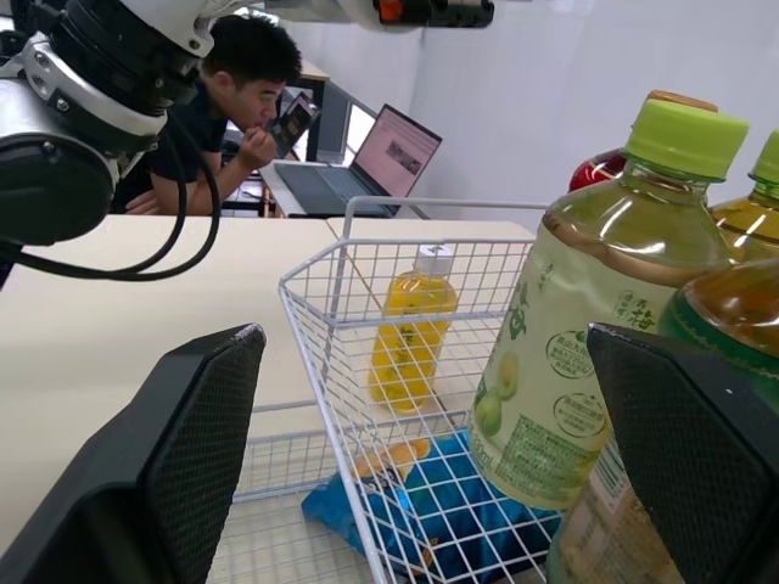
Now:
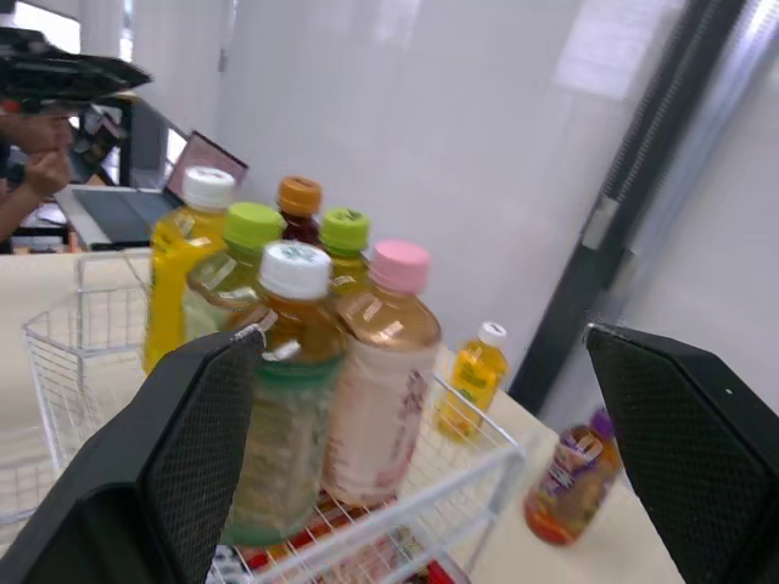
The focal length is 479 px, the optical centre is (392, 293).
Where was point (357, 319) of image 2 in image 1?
out of view
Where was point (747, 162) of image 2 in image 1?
out of view
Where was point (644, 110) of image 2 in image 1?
out of view
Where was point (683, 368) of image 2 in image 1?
on the gripper
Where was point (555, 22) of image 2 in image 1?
out of view
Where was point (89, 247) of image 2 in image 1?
[288, 217]
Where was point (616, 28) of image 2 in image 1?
out of view
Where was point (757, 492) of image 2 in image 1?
on the gripper
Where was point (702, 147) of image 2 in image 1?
out of view
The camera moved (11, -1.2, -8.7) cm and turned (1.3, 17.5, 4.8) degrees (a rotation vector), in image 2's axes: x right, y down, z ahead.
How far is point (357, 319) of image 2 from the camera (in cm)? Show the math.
Same point in image 1: out of view, so can't triangulate
Estimated depth ≈ 26.9 cm
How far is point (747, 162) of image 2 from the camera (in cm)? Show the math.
Same point in image 1: out of view, so can't triangulate
Estimated depth ≈ 60.0 cm
